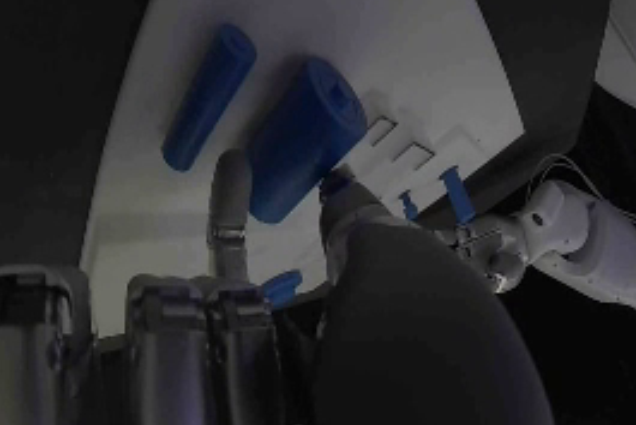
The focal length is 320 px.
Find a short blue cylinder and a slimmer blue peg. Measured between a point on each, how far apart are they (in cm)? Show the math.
Short blue cylinder: at (301, 140), depth ≈ 11.5 cm
Slimmer blue peg: at (207, 94), depth ≈ 9.6 cm
Gap in the image plane ≈ 3.1 cm
Depth gap = 11.5 − 9.6 = 1.9 cm
Distance = √(gap in the image plane² + depth gap²) = √(3.1² + 1.9²) = 3.6 cm
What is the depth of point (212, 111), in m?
0.101
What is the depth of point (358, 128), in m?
0.113
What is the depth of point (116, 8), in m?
0.073
